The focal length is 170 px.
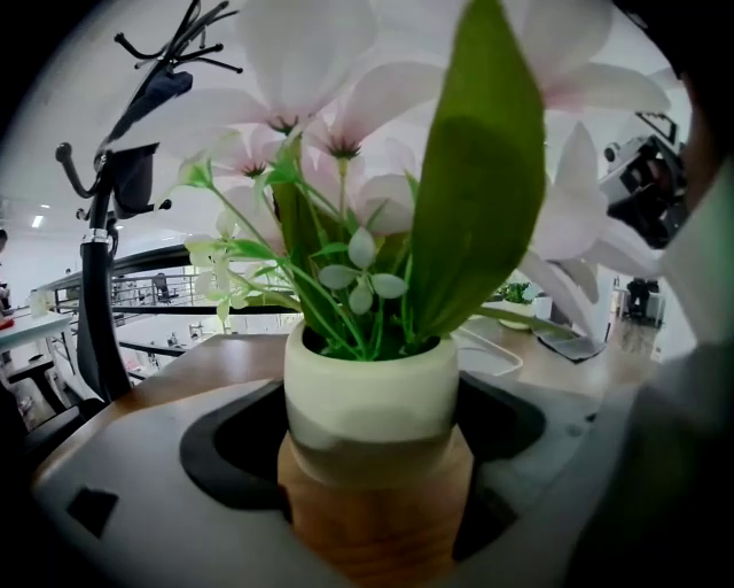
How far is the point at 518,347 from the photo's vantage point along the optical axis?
0.298 m

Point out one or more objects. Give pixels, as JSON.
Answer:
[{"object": "potted flower", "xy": [369, 397]}]

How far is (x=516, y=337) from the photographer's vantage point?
349 millimetres

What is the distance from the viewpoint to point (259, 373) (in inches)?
8.72
